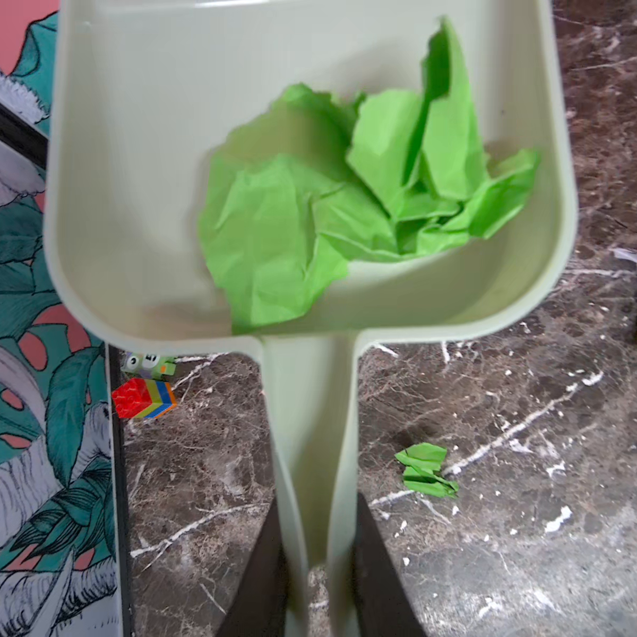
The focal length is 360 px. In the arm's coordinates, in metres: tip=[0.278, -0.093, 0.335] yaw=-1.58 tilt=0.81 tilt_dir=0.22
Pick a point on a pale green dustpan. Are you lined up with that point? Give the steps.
Pale green dustpan: at (128, 192)
Where the gripper would land, going straight down: (381, 452)
Error right in the picture: about -0.049 m
Error up in the picture: about 0.081 m
Picture right, in the arm's axes = (cos(yaw), sin(yaw)) = (cos(-1.58), sin(-1.58)) = (-0.009, -1.000)
Picture up, in the arm's axes = (-sin(yaw), cos(yaw)) = (1.000, -0.009)
Move = error right * picture right + error up * picture up = -0.049 * (-0.009, -1.000) + 0.081 * (1.000, -0.009) = (0.081, 0.048) m
Target = tip + move = (0.278, -0.093) + (0.081, 0.048) = (0.359, -0.045) m
Distance to move = sqrt(0.081^2 + 0.048^2) = 0.094 m
Lined up (within 0.02 m)? 0.094 >= 0.02, so no
